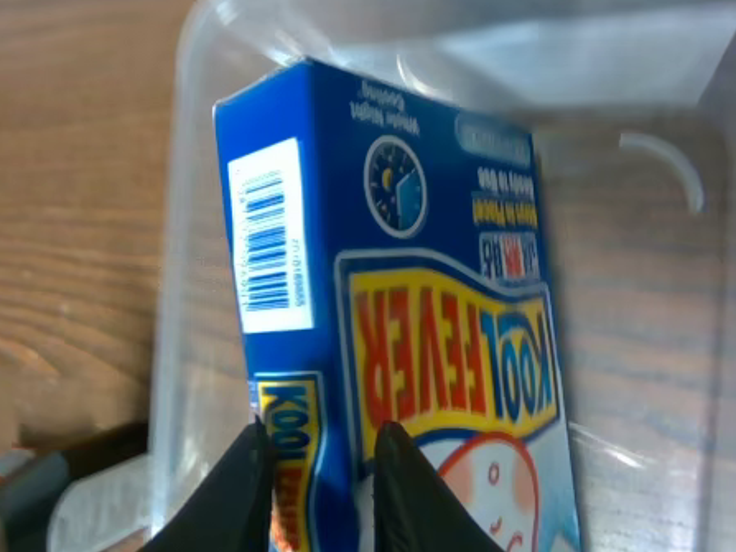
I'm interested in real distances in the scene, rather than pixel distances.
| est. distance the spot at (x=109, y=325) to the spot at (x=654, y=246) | 246 millimeters. |
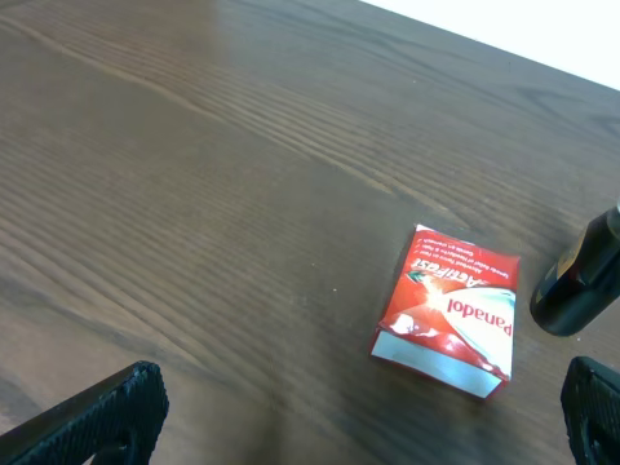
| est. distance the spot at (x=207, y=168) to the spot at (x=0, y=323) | 159 millimeters. |
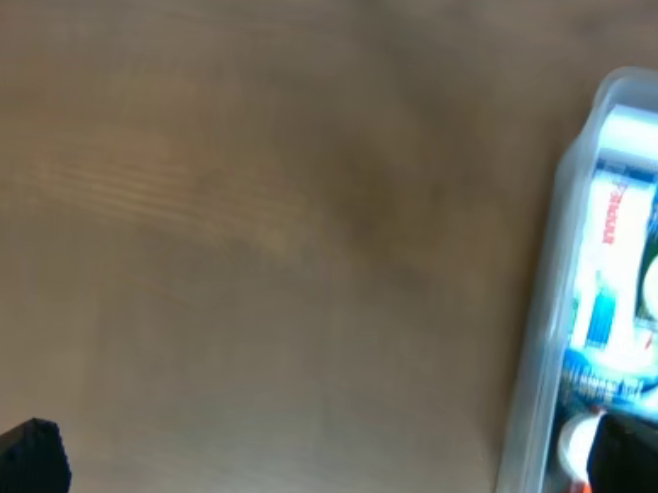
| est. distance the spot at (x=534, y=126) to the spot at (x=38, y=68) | 446 millimeters. |
